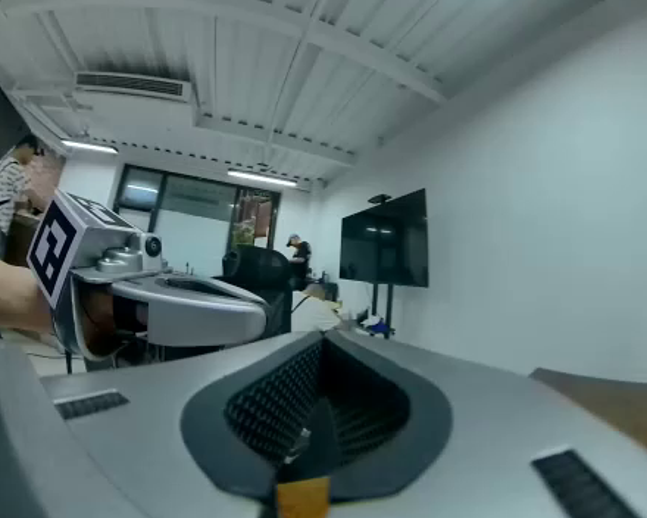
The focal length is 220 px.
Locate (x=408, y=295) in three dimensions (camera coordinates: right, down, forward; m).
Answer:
(0.763, 0.342, 1.965)

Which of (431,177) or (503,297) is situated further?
(431,177)

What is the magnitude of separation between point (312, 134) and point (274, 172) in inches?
60.23

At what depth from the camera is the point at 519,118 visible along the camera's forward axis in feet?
3.163

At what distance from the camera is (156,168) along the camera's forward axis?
3.275 meters

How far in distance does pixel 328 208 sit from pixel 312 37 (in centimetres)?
291.8

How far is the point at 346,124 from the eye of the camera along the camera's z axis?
7.687 ft

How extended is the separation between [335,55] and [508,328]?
237.2 centimetres

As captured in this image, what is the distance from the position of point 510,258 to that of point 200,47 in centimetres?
288.2

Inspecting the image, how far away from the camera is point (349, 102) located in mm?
1942

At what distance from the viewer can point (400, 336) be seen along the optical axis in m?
1.997

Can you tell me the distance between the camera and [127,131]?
2.431 metres

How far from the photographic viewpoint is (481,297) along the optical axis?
1307 millimetres

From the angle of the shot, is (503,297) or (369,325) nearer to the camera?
(503,297)

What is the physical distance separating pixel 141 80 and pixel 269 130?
1.547 meters

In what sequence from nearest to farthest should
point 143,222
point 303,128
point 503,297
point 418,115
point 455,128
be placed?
point 503,297
point 455,128
point 418,115
point 303,128
point 143,222

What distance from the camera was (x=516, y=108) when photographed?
96.4 centimetres

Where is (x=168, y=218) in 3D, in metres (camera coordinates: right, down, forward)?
(-2.850, -0.645, 3.528)

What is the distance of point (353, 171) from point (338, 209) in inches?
26.39

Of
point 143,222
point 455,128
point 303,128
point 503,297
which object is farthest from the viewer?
point 143,222

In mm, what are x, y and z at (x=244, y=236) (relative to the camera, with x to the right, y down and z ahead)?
(-1500, -406, 4070)

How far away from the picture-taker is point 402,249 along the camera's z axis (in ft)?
5.121
